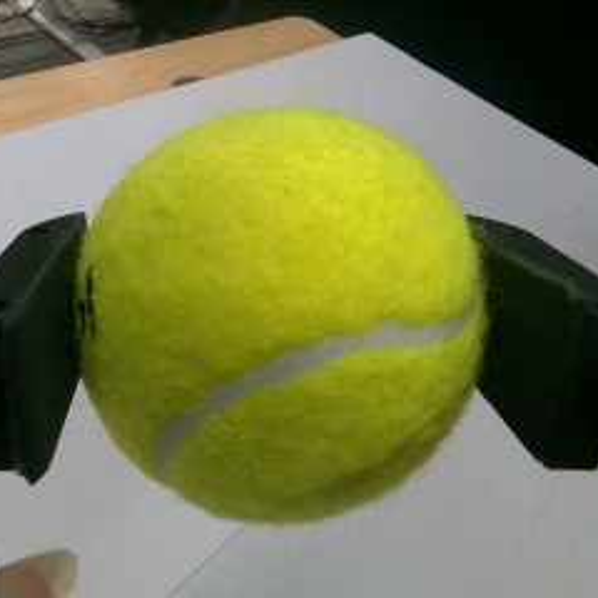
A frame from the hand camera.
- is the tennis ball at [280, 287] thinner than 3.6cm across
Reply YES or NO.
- NO
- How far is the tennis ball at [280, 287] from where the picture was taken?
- Somewhere near 58mm.
